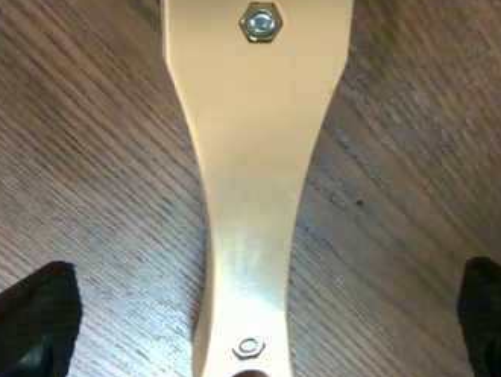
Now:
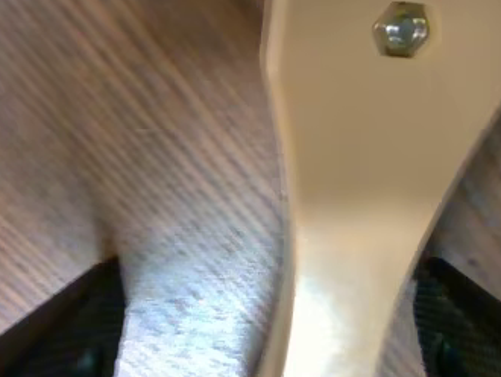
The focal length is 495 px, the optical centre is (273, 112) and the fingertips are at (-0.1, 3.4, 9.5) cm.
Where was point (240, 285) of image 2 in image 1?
[175, 244]
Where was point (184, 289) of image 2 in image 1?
[129, 254]
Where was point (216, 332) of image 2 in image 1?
[160, 288]
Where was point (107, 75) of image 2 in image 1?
[43, 80]
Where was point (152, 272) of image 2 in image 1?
[100, 243]
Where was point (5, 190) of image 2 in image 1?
out of view
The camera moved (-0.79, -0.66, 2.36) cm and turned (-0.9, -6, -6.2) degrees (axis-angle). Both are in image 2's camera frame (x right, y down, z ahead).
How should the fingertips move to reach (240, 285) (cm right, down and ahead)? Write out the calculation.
Match in image 1: (175, 244)
Lens distortion: small
Without the rotation = (175, 244) rotated by (0.9, 6, 6.2) degrees = (215, 225)
Disparity in y = 225 - 285 = -60 px
Pixels from centre = 225 - 112 = 113 px
Depth = (focal length * move down - pixels from centre * move ahead) / disparity = (495 * (-0.66) - 113 * 2.36) / (-60) = (-326.7 - 266.68) / (-60) = -593.38 / (-60) = 9.9 cm
Right of the camera = (x - centre x) * depth / focal length = (240 - 273) * 9.9 / 495 = -0.7 cm
Down from the camera = (y - centre y) * depth / focal length = (285 - 112) * 9.9 / 495 = 3.5 cm
From the fingertips = (right, down, depth) - fingertips = (-0.7, 3.5, 9.9) - (-0.1, 3.4, 9.5) = (-0.6, 0.1, 0.4) cm
Between the fingers? yes
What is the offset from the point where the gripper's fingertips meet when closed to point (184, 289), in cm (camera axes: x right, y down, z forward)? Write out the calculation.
Match in image 1: (129, 254)
Lens distortion: small
Without the rotation = (129, 254) rotated by (0.9, 6, 6.2) degrees = (171, 229)
Disparity in y = 229 - 289 = -60 px
Pixels from centre = 229 - 112 = 117 px
Depth = (focal length * move down - pixels from centre * move ahead) / disparity = (495 * (-0.66) - 117 * 2.36) / (-60) = (-326.7 - 276.12) / (-60) = -602.82 / (-60) = 10.0 cm
Right of the camera = (x - centre x) * depth / focal length = (184 - 273) * 10.0 / 495 = -1.8 cm
Down from the camera = (y - centre y) * depth / focal length = (289 - 112) * 10.0 / 495 = 3.6 cm
From the fingertips = (right, down, depth) - fingertips = (-1.8, 3.6, 10.0) - (-0.1, 3.4, 9.5) = (-1.7, 0.2, 0.5) cm
Between the fingers? yes
